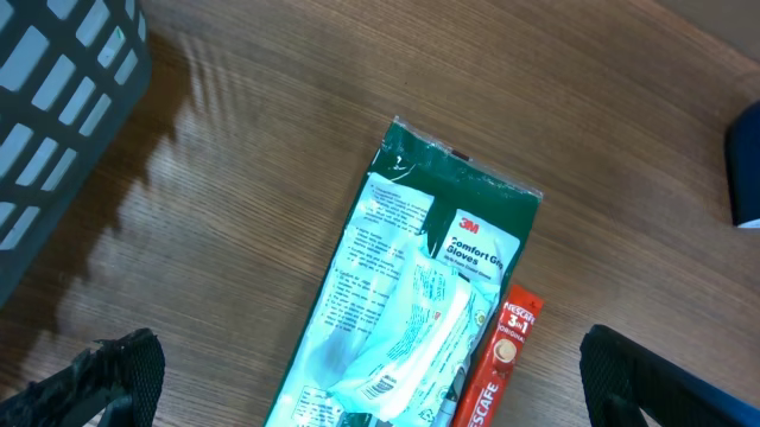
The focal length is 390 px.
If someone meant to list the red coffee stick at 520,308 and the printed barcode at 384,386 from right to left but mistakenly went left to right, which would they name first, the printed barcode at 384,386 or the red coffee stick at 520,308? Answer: the printed barcode
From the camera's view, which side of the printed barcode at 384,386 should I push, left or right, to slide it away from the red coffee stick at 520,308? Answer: right
